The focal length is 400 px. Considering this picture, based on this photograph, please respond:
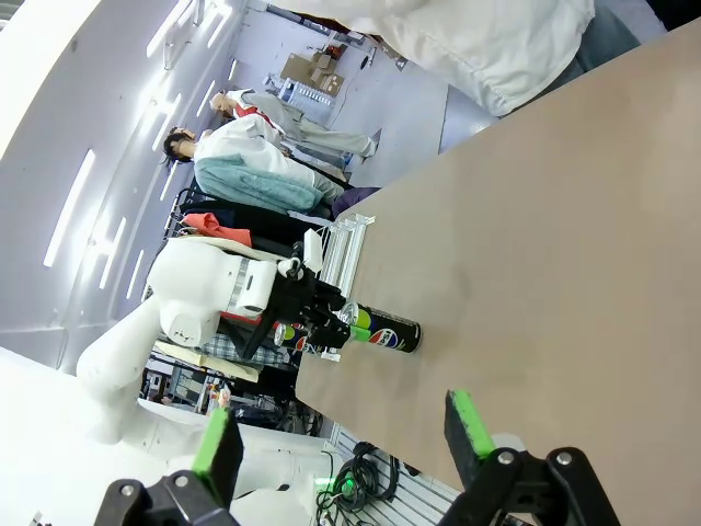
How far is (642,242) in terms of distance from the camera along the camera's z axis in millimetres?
342
